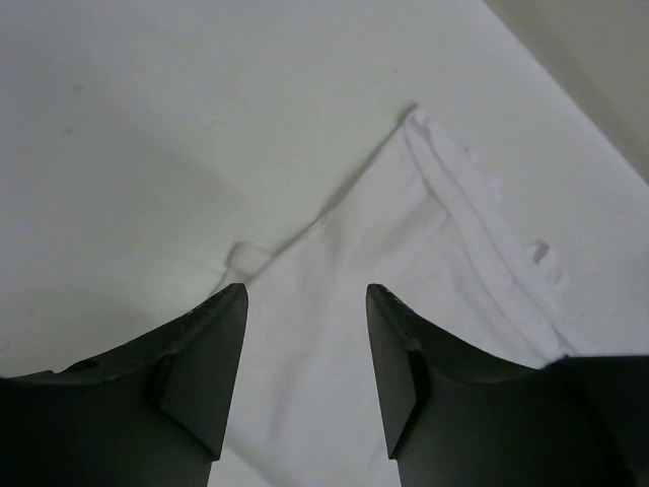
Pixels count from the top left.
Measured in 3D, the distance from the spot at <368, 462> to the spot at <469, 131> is 12 inches.
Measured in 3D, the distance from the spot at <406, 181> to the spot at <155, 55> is 8 inches.
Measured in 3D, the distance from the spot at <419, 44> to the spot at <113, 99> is 11 inches.
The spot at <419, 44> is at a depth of 14 inches.
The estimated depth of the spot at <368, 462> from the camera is 10 inches.
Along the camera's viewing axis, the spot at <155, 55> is 9 inches out.
